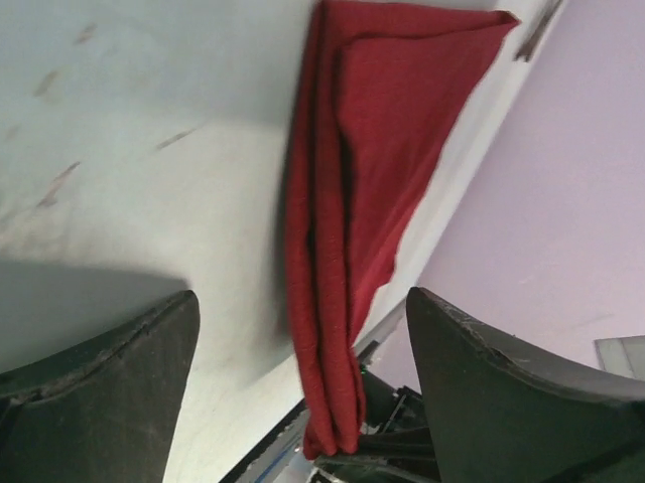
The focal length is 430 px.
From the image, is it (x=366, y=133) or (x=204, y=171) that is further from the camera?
(x=366, y=133)

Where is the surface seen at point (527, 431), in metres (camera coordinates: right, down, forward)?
(0.031, 0.029, 0.068)

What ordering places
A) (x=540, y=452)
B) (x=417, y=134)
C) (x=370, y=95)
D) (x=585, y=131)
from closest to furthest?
1. (x=540, y=452)
2. (x=370, y=95)
3. (x=417, y=134)
4. (x=585, y=131)

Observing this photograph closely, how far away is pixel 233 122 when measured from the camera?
12.4cm

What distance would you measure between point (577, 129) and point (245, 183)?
2.440ft

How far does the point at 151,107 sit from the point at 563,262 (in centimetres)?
80.7

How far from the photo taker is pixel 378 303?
554mm

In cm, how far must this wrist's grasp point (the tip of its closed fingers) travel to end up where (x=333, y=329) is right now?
4.9

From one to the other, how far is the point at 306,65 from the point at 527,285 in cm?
76.1

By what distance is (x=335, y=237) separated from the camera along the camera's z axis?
17.4 centimetres

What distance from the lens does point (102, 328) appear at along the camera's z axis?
118mm

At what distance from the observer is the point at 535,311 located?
79.3cm

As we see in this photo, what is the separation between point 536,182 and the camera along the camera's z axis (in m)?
0.760

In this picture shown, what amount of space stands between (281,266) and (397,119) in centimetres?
9.5

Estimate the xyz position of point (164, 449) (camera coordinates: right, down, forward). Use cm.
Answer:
(-4.4, 5.8, 11.8)

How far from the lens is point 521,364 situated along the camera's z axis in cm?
8.1

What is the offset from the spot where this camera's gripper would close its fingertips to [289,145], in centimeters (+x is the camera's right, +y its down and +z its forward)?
(-0.3, -5.4, 0.9)

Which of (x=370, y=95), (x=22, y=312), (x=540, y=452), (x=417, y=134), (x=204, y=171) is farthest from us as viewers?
(x=417, y=134)

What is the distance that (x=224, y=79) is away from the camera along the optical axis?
0.368 feet

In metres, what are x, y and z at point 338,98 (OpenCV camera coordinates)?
(0.005, -0.049, 0.149)

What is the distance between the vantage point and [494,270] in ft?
2.667

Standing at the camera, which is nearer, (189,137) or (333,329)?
(189,137)

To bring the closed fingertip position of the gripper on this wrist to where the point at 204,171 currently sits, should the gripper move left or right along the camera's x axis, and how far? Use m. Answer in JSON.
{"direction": "left", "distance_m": 0.025}

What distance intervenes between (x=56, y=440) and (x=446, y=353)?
0.265 ft

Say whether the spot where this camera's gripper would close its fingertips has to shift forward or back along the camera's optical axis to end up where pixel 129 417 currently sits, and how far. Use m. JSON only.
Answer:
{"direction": "back", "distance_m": 0.057}

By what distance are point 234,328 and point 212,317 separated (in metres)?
0.027
